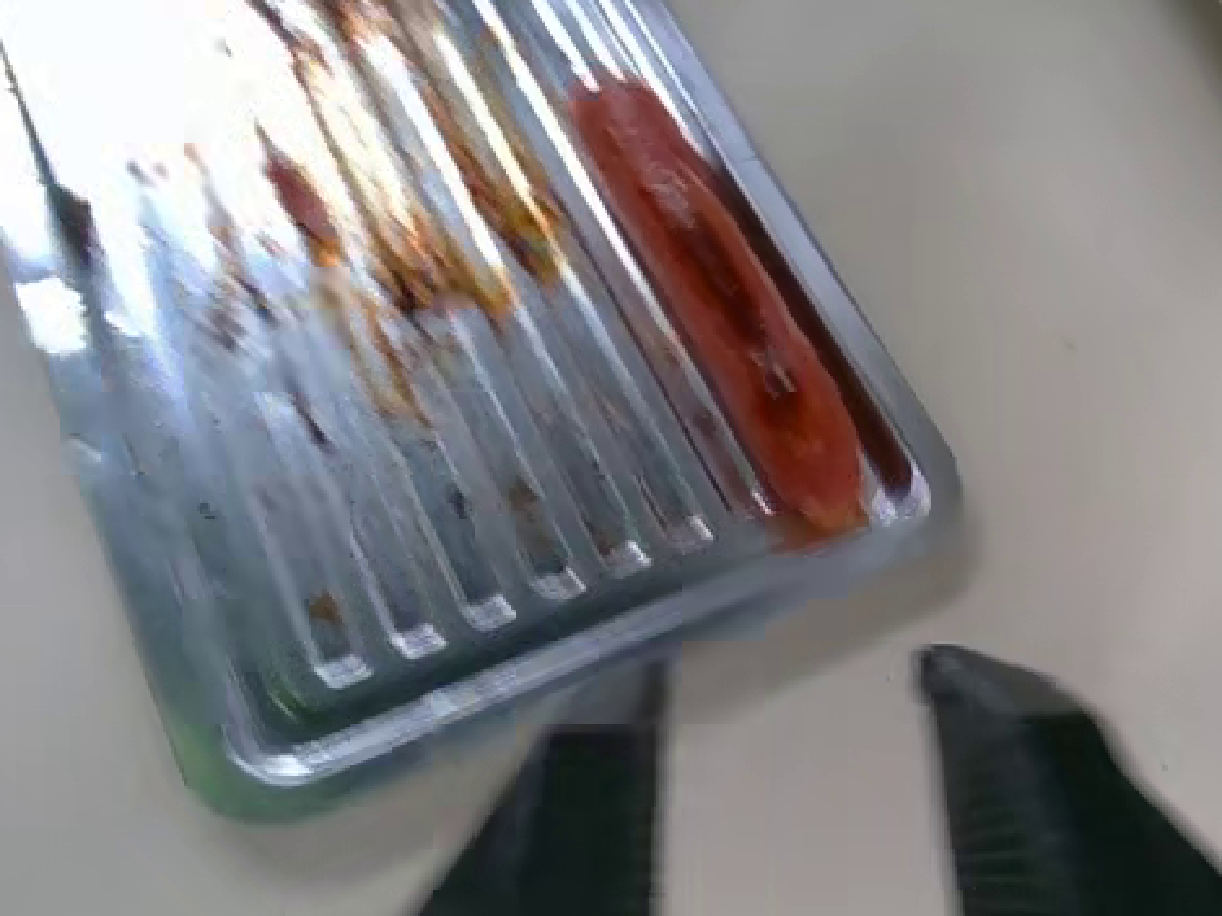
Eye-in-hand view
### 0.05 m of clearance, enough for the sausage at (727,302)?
yes

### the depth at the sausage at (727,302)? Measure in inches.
8.0

